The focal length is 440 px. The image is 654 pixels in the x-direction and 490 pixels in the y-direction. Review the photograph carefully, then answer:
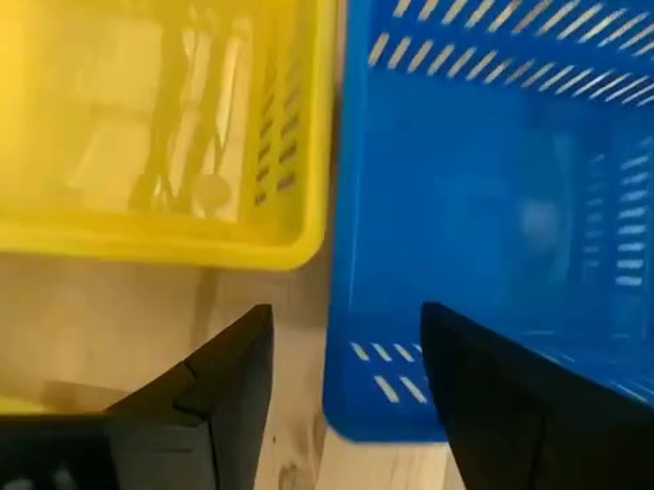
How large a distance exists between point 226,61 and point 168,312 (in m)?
0.08

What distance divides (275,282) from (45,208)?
7.0 centimetres

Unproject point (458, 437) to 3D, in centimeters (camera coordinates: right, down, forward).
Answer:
(2.6, 3.8, 8.7)

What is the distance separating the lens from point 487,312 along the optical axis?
155 mm

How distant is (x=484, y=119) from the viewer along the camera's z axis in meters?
0.16

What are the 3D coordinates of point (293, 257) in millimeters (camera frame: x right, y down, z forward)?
(-6, 2, 82)

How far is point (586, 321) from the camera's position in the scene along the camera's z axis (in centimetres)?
16.3

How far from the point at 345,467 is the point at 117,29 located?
0.15 m

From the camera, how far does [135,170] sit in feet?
0.43

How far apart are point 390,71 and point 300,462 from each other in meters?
0.13

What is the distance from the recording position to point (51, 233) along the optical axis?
0.243 feet

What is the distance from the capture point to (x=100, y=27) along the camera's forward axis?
0.13 meters

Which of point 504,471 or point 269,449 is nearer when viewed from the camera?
point 504,471

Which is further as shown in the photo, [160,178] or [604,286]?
[604,286]

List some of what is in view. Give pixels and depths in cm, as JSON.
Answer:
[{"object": "yellow basket", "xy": [100, 123], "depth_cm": 12.9}]

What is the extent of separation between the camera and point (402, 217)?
0.15m

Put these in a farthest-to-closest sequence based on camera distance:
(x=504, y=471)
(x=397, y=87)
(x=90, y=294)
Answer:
(x=397, y=87) → (x=90, y=294) → (x=504, y=471)

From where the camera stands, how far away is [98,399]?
0.403 feet
